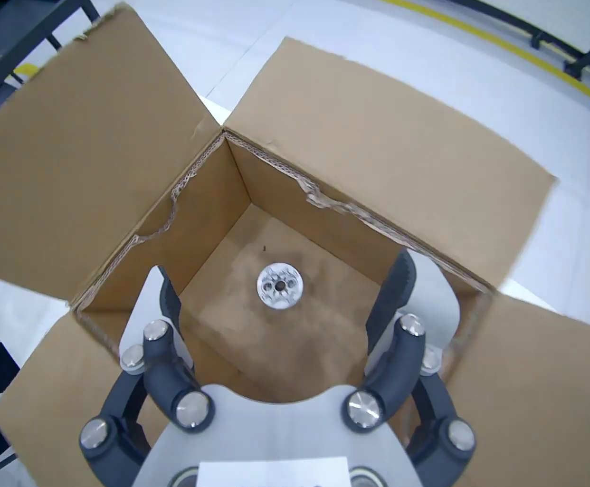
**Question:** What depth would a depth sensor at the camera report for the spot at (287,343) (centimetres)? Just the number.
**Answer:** 31.9

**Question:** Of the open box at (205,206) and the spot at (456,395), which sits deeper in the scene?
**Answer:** open box at (205,206)

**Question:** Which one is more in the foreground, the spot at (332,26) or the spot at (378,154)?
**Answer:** spot at (378,154)

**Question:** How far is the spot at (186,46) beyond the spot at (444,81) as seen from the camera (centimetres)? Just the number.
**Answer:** 18.5

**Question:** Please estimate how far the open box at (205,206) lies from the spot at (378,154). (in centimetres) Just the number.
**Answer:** 19.6

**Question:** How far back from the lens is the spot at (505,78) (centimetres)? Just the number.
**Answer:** 119.0

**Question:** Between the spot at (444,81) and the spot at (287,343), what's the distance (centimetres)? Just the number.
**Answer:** 161.4

